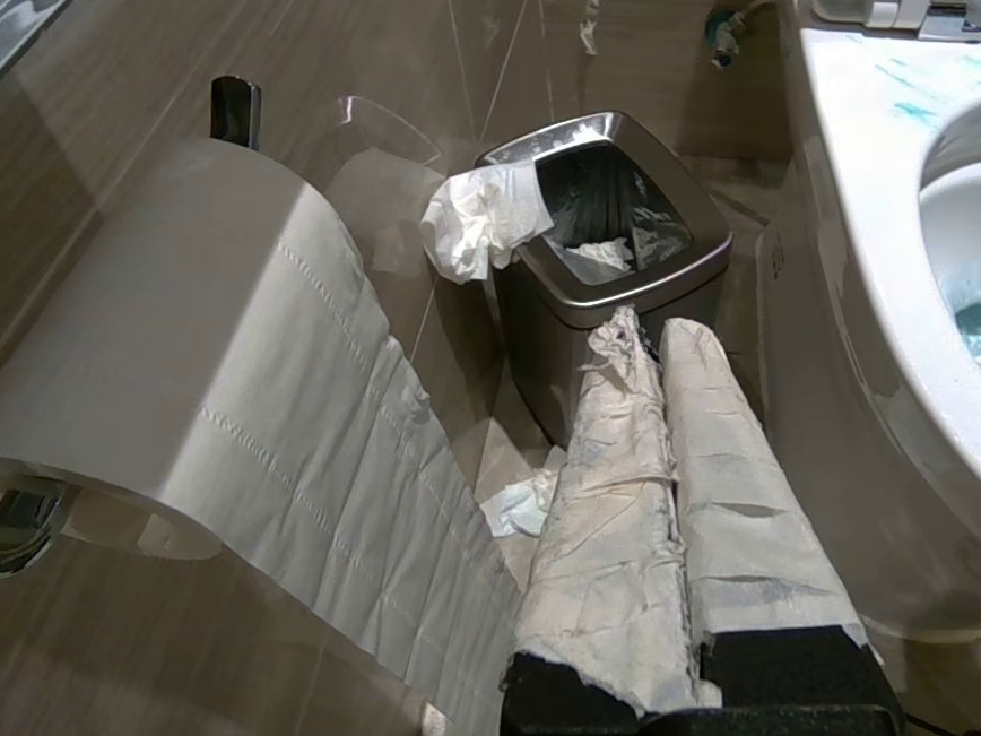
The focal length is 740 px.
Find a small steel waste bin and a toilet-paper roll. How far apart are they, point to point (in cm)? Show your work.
Small steel waste bin: pixel (626, 200), depth ≈ 72.9 cm
Toilet-paper roll: pixel (205, 392), depth ≈ 18.3 cm
Gap across the image ≈ 22.9 cm
Depth gap = 72.9 - 18.3 = 54.6 cm
Straight-line distance = sqrt(gap across the image^2 + depth gap^2) = sqrt(22.9^2 + 54.6^2) = 59.2 cm
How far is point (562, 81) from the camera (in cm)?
103.7
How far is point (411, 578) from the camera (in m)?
0.316
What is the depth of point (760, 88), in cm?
100.2
